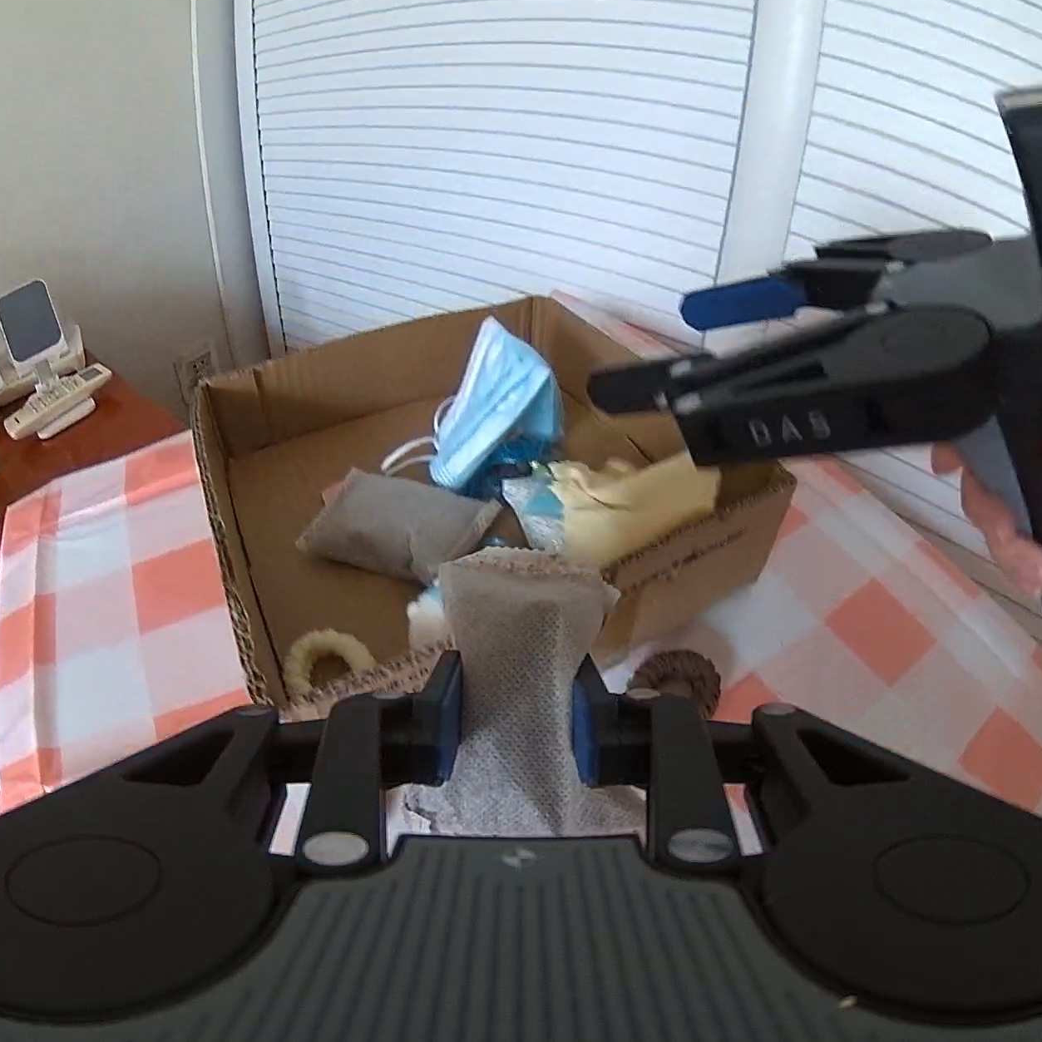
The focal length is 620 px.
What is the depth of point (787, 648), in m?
0.302
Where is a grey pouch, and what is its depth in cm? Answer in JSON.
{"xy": [388, 525], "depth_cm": 30.3}
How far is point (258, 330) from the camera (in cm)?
97.8
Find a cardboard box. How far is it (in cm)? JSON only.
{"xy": [282, 427], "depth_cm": 39.1}
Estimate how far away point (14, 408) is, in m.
0.545
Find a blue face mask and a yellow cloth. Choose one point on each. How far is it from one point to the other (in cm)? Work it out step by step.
Blue face mask: at (508, 402), depth ~ 32.4 cm
Yellow cloth: at (619, 506), depth ~ 29.5 cm
Difference in the image plane ~ 7.7 cm
Depth difference = 32.4 - 29.5 = 2.9 cm
Straight-line distance = sqrt(difference in the image plane**2 + depth difference**2) = sqrt(7.7**2 + 2.9**2) = 8.2 cm
